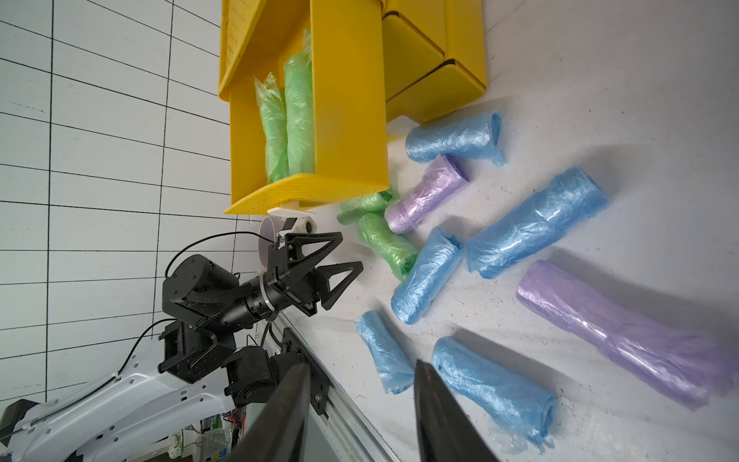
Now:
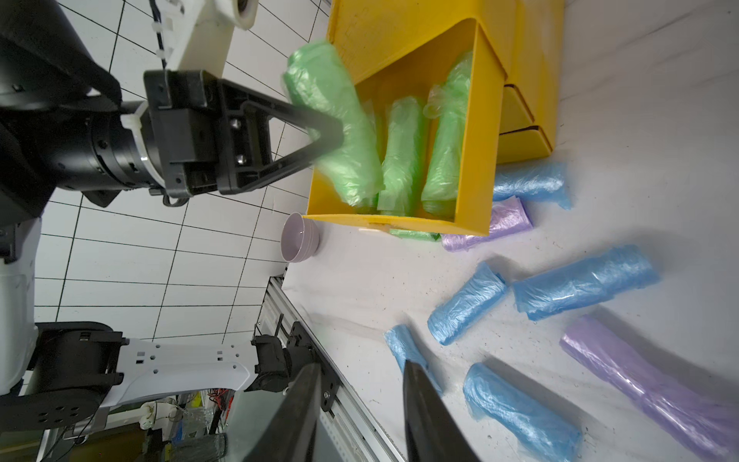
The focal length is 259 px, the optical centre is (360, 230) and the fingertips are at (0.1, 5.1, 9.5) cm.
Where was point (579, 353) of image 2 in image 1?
[536, 305]
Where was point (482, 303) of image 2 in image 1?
[436, 271]
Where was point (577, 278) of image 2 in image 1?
[521, 220]
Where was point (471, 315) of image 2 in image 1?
[428, 287]
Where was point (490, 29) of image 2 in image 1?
out of view
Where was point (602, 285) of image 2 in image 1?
[547, 222]
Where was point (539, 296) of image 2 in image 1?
[488, 250]
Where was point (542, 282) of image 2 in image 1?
[490, 233]
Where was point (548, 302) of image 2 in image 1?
[497, 254]
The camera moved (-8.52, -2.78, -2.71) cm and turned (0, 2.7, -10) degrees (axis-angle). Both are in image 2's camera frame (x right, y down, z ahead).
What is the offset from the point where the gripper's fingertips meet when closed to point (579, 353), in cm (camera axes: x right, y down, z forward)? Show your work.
Same point in image 1: (536, 305)
Lens distortion: small
Corrected for the turn = (536, 305) rotated by (0, -2.7, 10) degrees = (504, 330)
Disparity in x = 504 - 579 = -75 px
Pixels from centre = 504 - 360 = 144 px
Depth = (focal length · move right - pixels from centre · move ahead) / disparity = (259 · (-8.52) - 144 · (-2.71)) / (-75) = (-2206.68 - (-390.24)) / (-75) = -1816.44 / (-75) = 24.2 cm
Right of the camera ≈ 20.6 cm
Down from the camera ≈ 10.8 cm
From the fingertips = (right, down, depth) - fingertips = (20.6, 10.8, 24.2) - (0.1, 5.1, 9.5) = (20.5, 5.7, 14.7) cm
Between the fingers? no
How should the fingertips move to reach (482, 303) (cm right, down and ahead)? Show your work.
Same point in image 1: (436, 271)
Lens distortion: small
Corrected for the turn = (436, 271) rotated by (0, -2.7, 10) degrees = (415, 282)
Disparity in x = 415 - 482 = -67 px
Pixels from centre = 415 - 360 = 55 px
Depth = (focal length · move right - pixels from centre · move ahead) / disparity = (259 · (-8.52) - 55 · (-2.71)) / (-67) = (-2206.68 - (-149.05)) / (-67) = -2057.63 / (-67) = 30.7 cm
Right of the camera ≈ 14.5 cm
Down from the camera ≈ 8.1 cm
From the fingertips = (right, down, depth) - fingertips = (14.5, 8.1, 30.7) - (0.1, 5.1, 9.5) = (14.4, 3.0, 21.2) cm
Between the fingers? no
